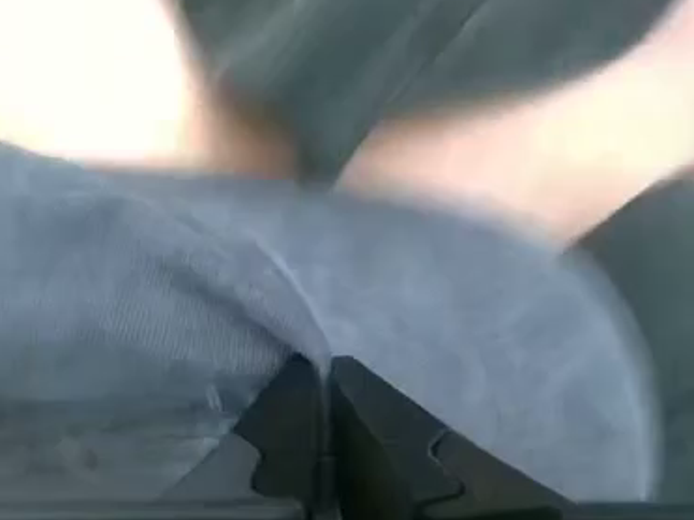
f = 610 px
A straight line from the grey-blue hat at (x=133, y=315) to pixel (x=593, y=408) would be 9.9 cm long.
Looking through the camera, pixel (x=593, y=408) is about 13.5 cm away.
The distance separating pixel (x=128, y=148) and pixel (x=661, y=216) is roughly 17.1 cm.
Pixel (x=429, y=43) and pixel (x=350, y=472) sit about 15.8 cm from each other.
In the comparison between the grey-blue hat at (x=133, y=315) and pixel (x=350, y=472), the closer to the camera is pixel (x=350, y=472).
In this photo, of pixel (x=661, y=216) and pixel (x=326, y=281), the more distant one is pixel (x=661, y=216).
